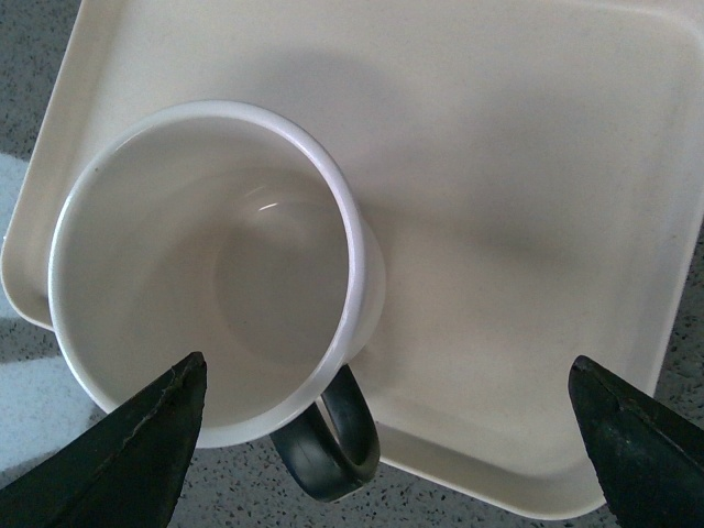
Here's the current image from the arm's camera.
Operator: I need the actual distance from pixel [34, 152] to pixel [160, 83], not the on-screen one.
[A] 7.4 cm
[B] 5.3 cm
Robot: [A] 7.4 cm
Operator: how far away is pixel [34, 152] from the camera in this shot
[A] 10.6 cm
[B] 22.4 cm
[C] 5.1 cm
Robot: [B] 22.4 cm
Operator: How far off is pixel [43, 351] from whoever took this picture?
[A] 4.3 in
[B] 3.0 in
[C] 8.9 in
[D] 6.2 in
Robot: [C] 8.9 in
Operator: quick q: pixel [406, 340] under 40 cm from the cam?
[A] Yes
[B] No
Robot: [A] Yes
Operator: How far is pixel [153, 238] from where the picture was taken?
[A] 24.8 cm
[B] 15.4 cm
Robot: [B] 15.4 cm
